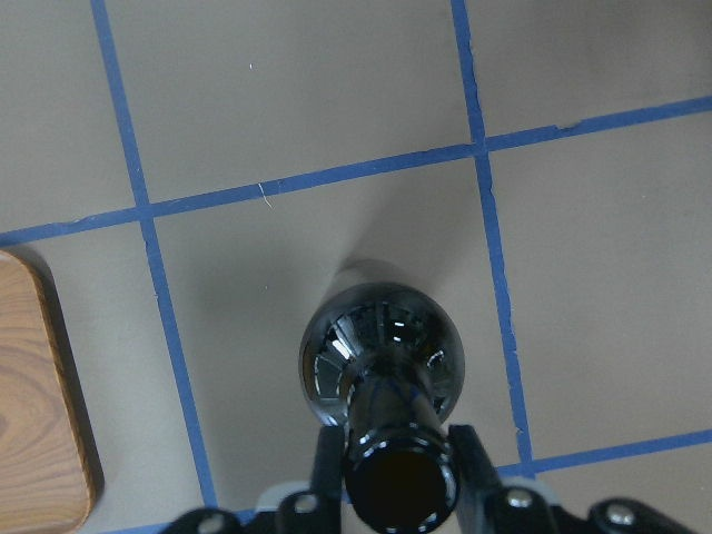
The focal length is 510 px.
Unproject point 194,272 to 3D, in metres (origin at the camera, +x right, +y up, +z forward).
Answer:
(-0.122, -0.006, 0.373)

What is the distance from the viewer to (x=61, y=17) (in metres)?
0.353

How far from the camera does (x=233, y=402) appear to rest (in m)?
0.384

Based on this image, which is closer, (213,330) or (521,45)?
(521,45)

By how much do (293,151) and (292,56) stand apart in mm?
65

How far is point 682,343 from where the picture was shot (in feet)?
1.225

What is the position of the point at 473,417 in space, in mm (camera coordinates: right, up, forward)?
(82, -115, 382)

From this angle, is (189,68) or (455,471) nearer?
(455,471)

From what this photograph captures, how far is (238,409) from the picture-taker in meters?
0.385

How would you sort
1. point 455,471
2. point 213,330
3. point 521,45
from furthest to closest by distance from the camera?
1. point 213,330
2. point 521,45
3. point 455,471

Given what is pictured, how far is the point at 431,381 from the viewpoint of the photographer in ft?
0.667

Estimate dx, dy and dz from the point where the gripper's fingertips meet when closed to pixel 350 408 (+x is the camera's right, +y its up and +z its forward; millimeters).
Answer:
(-15, 13, 7)

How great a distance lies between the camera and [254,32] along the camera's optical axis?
352mm

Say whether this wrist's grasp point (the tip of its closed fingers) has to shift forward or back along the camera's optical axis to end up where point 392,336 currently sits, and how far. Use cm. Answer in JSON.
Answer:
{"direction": "forward", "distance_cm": 4.7}

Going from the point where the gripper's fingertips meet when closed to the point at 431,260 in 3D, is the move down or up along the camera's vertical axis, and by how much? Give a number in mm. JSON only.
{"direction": "up", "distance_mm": 62}

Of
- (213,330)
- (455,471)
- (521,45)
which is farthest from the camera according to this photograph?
(213,330)

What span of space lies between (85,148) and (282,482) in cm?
28.4

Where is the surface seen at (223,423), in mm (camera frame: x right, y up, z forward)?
(-105, -120, 386)

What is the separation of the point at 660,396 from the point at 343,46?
1.119ft

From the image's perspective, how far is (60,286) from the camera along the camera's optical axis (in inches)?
14.79

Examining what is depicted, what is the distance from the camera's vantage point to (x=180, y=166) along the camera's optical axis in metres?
0.364

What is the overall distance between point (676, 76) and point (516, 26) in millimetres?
116

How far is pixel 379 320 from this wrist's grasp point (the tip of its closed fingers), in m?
0.063

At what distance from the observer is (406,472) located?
0.427ft

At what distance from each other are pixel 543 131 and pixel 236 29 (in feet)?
0.732

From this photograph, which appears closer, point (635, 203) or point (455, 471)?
point (455, 471)

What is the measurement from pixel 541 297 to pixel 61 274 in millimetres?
349
